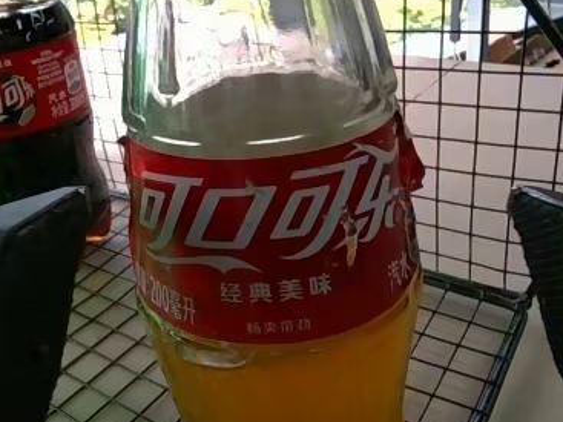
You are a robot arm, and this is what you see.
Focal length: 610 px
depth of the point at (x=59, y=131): 9.2 in
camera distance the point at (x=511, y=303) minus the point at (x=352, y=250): 4.8 in
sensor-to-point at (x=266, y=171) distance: 3.8 in
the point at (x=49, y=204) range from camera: 3.4 in
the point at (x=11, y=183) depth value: 9.1 in
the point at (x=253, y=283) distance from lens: 4.1 in
